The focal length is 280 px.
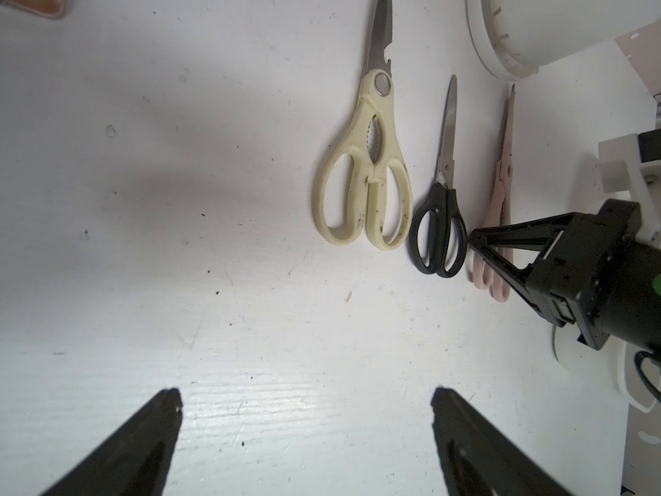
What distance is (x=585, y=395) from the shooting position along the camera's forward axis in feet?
1.474

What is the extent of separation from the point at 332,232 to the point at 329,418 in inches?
4.90

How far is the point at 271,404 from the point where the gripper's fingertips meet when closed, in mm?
97

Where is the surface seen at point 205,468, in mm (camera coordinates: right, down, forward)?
(-72, 118, 155)

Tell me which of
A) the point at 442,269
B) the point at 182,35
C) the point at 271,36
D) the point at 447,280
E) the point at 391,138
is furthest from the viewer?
the point at 447,280

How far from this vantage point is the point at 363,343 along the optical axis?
0.216 meters

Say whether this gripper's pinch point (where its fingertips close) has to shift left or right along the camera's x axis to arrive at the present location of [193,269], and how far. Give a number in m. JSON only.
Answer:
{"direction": "left", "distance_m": 0.068}

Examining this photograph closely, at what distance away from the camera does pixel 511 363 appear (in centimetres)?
33.3

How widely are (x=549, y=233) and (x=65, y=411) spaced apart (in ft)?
1.035

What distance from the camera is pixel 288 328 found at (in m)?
0.181

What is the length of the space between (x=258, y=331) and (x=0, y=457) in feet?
0.393

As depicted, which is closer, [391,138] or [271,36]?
[271,36]

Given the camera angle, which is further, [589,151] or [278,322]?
[589,151]

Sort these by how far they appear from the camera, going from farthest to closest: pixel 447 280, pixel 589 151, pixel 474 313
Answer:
1. pixel 589 151
2. pixel 474 313
3. pixel 447 280

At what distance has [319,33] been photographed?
18.5cm

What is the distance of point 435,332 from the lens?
260 mm

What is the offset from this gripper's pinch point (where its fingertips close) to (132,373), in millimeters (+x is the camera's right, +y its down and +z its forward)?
(-93, 11, 38)

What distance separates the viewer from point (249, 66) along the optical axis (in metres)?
0.160

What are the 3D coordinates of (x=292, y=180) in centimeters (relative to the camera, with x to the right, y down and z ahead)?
(-2.5, -4.1, 17.8)

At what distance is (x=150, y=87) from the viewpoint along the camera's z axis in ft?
0.437

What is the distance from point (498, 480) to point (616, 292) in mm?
178

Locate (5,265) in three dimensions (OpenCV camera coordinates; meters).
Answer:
(-0.139, 0.007, 0.107)

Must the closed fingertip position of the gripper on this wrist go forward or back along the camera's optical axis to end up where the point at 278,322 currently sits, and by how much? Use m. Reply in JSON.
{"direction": "forward", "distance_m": 0.081}

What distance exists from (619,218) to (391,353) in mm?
172

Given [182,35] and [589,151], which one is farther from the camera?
[589,151]

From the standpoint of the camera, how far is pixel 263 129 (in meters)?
0.167

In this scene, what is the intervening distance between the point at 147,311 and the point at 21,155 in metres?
0.084
